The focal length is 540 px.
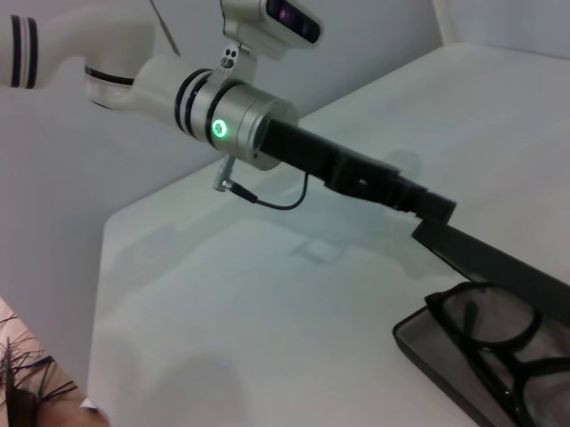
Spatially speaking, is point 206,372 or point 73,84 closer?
point 206,372

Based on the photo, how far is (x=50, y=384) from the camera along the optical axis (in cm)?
161.1

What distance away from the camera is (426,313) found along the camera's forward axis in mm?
396

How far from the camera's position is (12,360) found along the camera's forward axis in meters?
1.773

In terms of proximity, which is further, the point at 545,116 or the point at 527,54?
the point at 527,54

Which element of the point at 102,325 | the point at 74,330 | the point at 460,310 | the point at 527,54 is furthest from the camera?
the point at 74,330

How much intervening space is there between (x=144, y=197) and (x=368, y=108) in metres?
0.349

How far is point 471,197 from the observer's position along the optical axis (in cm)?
48.6

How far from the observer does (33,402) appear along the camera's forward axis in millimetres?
1565

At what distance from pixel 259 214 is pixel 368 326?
0.246 metres

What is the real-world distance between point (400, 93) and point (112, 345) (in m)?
0.497

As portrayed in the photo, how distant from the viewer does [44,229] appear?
2.500 feet

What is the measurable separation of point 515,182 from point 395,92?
320mm

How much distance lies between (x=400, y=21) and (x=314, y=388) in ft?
2.017

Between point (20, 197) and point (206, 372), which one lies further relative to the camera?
point (20, 197)

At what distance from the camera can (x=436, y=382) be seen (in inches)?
13.81

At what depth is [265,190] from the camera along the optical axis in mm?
660

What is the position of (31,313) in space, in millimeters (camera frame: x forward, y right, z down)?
(808, -385, 146)

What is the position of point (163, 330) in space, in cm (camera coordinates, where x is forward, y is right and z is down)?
(50.1, -11.8, 10.7)

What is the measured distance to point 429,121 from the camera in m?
0.647

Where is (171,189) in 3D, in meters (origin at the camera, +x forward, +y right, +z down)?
(0.785, -0.174, -0.038)

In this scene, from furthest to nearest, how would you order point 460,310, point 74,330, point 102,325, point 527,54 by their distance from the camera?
1. point 74,330
2. point 527,54
3. point 102,325
4. point 460,310

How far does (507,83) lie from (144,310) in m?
0.489
